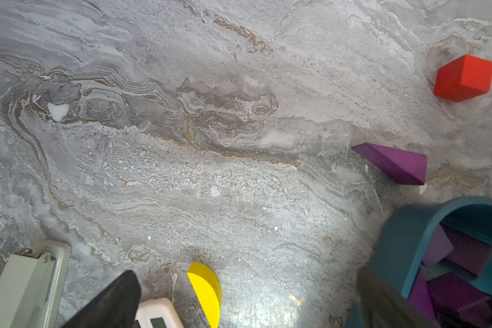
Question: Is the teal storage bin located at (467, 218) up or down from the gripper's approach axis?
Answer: Down.

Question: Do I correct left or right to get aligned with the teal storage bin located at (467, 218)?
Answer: Right.

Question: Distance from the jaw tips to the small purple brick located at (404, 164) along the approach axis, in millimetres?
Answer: 110 millimetres.

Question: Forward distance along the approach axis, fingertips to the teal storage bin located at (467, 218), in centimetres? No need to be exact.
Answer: 9 centimetres.

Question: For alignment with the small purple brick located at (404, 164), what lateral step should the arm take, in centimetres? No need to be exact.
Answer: Right by 14 centimetres.

